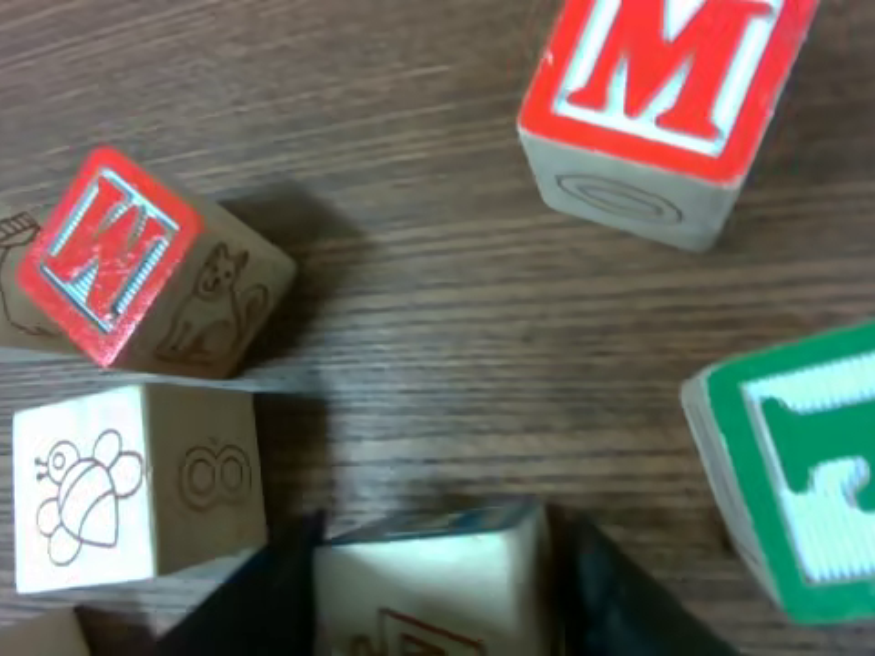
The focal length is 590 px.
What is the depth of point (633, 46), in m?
0.08
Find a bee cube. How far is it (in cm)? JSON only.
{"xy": [130, 483], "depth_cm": 9.1}
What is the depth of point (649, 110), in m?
0.07
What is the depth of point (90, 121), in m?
0.15
